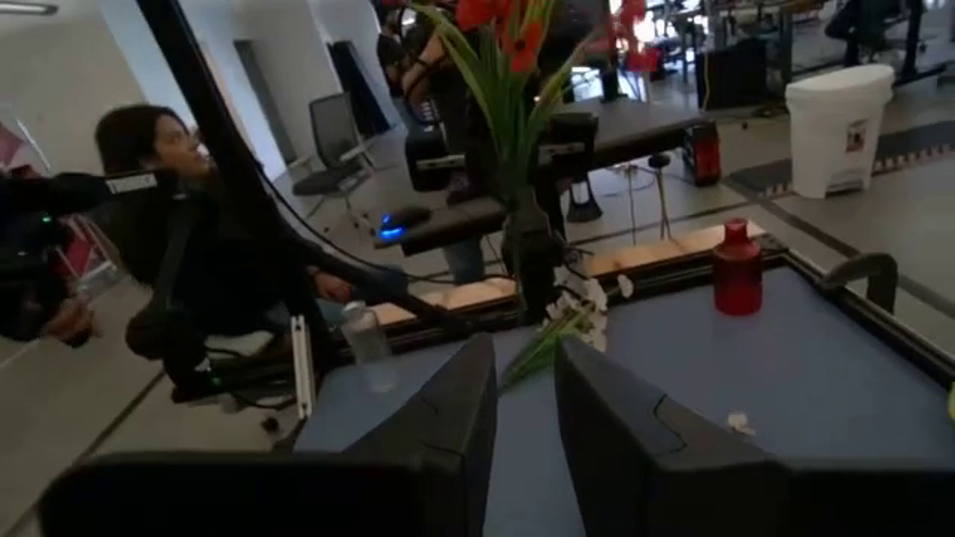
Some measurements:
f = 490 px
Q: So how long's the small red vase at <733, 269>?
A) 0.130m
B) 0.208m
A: A
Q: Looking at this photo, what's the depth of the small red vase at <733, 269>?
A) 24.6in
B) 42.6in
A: A
